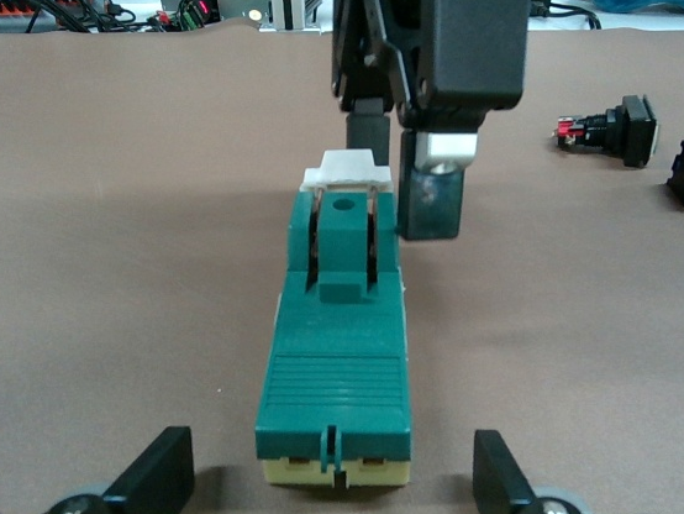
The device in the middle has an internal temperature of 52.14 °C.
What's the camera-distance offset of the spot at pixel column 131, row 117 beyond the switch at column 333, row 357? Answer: Relative to the camera, the spot at pixel column 131, row 117 is deeper than the switch at column 333, row 357 by 25 centimeters.
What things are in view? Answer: A teal knife switch, black robot gripper parts, a black push button with red at its back, part of another black object, and some cables are on or around a brown surface.
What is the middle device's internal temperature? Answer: 52.14 °C
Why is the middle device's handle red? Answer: The handle isn't red; it is white.
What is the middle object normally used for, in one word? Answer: Switching
